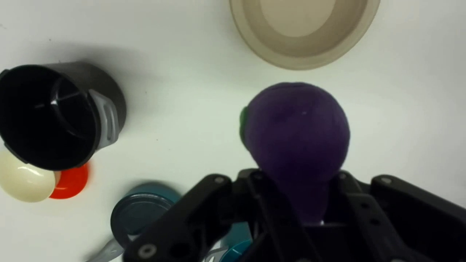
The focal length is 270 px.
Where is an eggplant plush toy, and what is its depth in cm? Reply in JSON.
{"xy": [295, 127], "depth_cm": 12.4}
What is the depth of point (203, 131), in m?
0.36
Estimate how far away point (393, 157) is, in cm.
37.4
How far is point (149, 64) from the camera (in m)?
0.34
